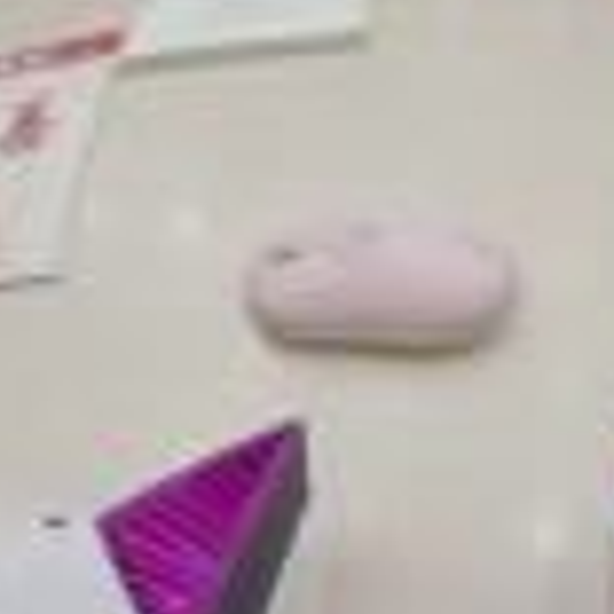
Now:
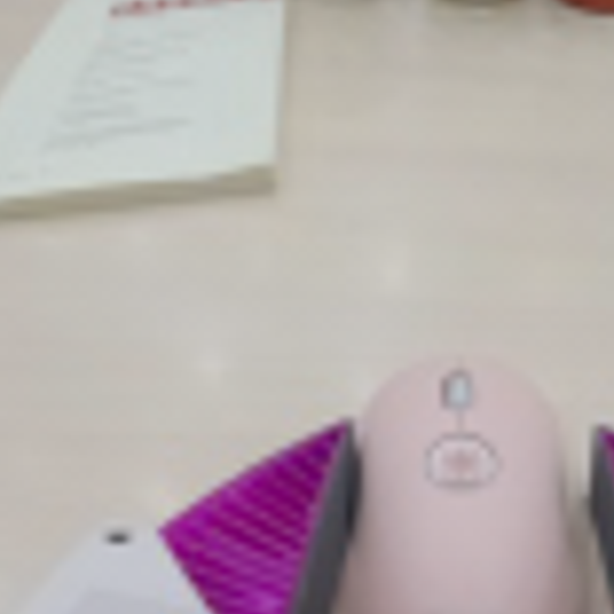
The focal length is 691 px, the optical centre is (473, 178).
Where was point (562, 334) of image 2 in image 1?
[548, 116]
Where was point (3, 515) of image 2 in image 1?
[179, 208]
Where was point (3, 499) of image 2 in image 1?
[180, 200]
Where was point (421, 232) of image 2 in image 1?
[462, 68]
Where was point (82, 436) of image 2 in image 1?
[241, 164]
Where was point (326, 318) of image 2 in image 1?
[402, 106]
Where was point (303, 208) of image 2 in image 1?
[385, 57]
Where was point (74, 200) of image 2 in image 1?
[225, 53]
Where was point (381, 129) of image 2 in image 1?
[436, 20]
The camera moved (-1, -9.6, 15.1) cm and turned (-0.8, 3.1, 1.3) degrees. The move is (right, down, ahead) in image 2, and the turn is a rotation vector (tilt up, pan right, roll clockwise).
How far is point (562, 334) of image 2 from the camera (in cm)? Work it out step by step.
In image 1: (548, 116)
Lens distortion: small
Without the rotation = (548, 116) rotated by (0.8, -3.1, -1.3) degrees = (509, 105)
Shift in y = 105 − 334 = -229 px
Pixels from centre = 105 − 178 = -73 px
Depth = (focal length × move down − pixels from centre × move ahead) / shift = (691 × (-9.6) − (-73) × 15.1) / (-229) = (-6633.6 − (-1102.3)) / (-229) = -5531.3 / (-229) = 24.2 cm
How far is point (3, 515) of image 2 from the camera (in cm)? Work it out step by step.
In image 1: (179, 208)
Lens distortion: too large to triangulate
Depth by eye ≈ 16.3 cm
